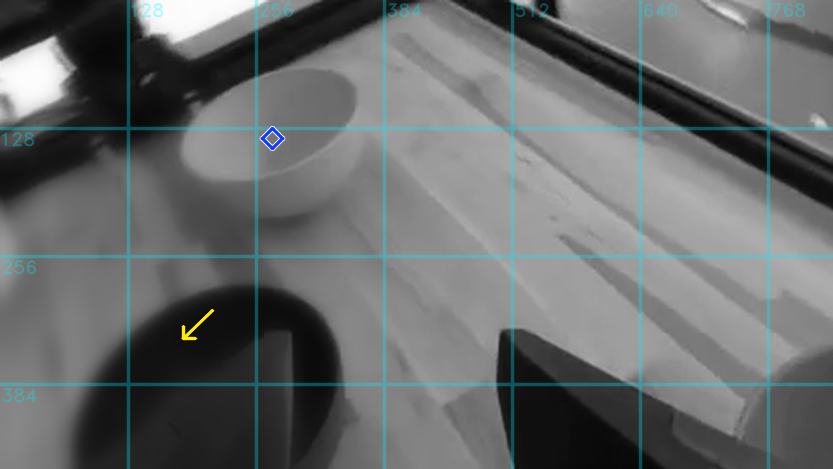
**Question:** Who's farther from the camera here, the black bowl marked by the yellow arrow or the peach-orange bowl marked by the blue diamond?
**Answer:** peach-orange bowl

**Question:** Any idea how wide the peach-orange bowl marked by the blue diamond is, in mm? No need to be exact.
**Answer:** 148

